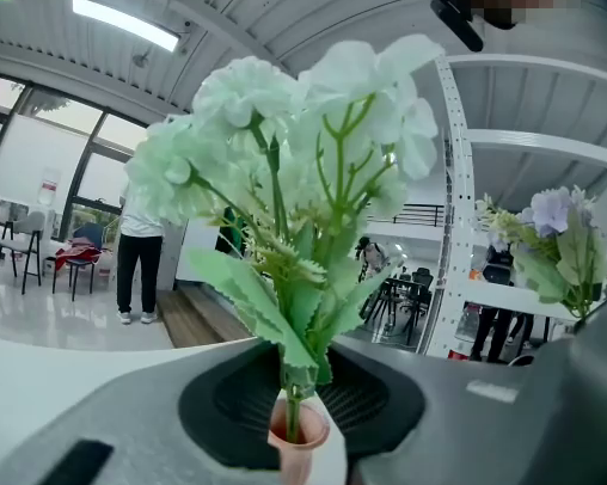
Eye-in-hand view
> Is the spot at x=128, y=309 more distant from the camera than 3m? Write 1 for yes and 0 for no.
0
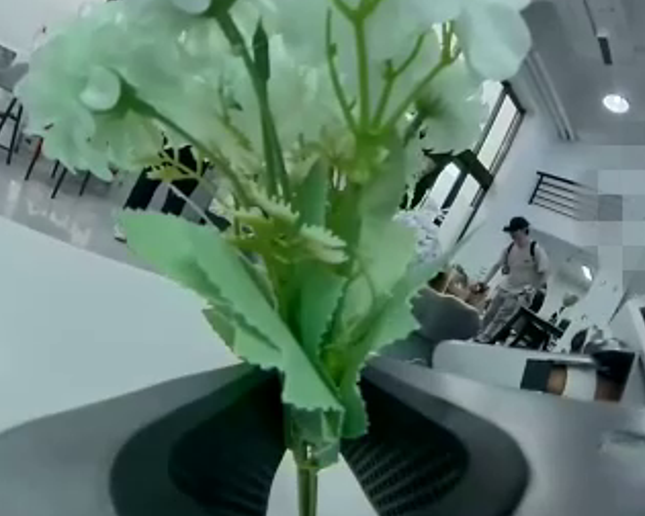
> Is the spot at x=72, y=279 more distant from the camera than 0.8m? Write 1 for yes and 0 for no.
0
